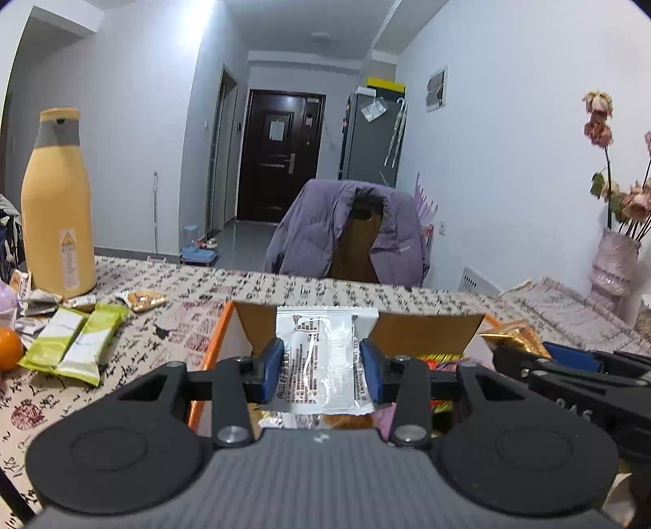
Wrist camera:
Camera distance of the small orange-brown packet located at (x=143, y=298)?
Options: 0.133 m | 0.703 m | 0.404 m | 0.232 m
0.404 m
Camera distance of the open cardboard box located at (x=431, y=329)?
Options: 0.360 m | 0.206 m
0.360 m
Camera distance of point (x=417, y=162)?
Options: 3.771 m | 2.357 m
2.357 m
Camera distance of point (x=387, y=162)?
Options: 2.872 m | 6.264 m
2.872 m
